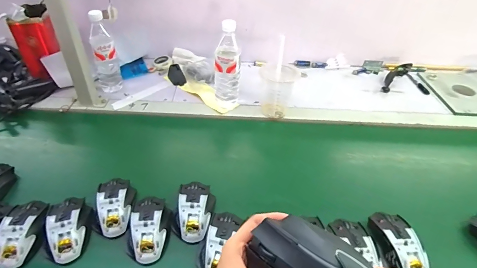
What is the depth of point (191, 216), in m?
0.530
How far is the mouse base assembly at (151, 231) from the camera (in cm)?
52.0
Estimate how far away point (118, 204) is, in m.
0.542
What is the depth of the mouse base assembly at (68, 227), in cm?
52.2
